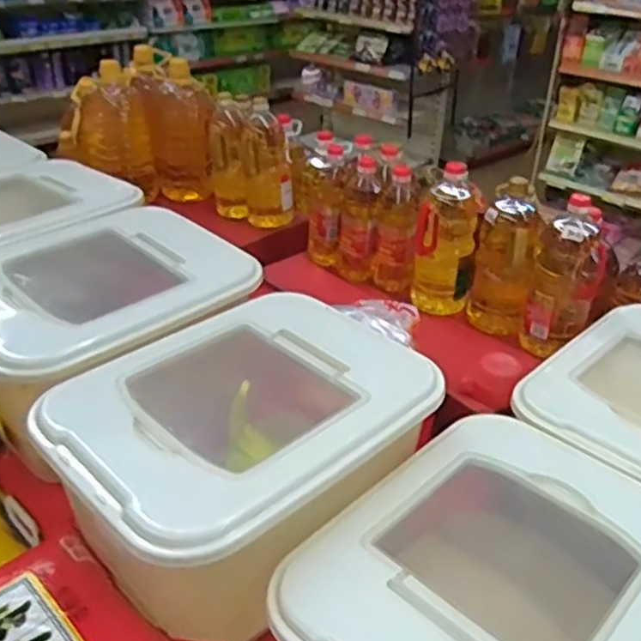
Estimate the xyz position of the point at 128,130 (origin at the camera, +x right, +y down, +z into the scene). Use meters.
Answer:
(-0.457, -0.454, 1.639)

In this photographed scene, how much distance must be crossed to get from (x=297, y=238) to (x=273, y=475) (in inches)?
37.94

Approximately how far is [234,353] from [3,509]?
45.3cm

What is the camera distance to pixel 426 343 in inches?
47.68

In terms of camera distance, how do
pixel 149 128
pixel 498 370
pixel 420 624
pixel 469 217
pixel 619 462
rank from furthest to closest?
pixel 149 128
pixel 469 217
pixel 498 370
pixel 619 462
pixel 420 624

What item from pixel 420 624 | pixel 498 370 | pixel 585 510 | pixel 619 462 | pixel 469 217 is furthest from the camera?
pixel 469 217

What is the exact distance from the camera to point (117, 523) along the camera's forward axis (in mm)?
695

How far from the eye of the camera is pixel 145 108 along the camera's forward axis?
163.8 centimetres

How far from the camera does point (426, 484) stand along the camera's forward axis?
2.721 feet

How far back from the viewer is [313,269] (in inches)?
59.33

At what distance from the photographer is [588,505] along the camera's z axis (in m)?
0.804

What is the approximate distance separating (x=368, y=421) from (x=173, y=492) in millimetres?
236

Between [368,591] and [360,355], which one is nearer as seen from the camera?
[368,591]

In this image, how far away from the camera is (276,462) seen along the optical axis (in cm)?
74.0

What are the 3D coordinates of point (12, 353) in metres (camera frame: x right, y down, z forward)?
(-0.414, 0.045, 0.936)

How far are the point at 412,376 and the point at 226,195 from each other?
1009mm

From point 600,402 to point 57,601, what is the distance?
75.6cm

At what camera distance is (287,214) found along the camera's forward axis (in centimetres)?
166.8

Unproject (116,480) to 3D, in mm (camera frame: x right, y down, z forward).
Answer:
(-212, 167, 722)

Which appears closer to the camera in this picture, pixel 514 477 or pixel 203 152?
pixel 514 477

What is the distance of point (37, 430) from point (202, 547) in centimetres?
26.0

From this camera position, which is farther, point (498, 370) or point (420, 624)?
point (498, 370)

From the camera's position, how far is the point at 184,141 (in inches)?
68.05
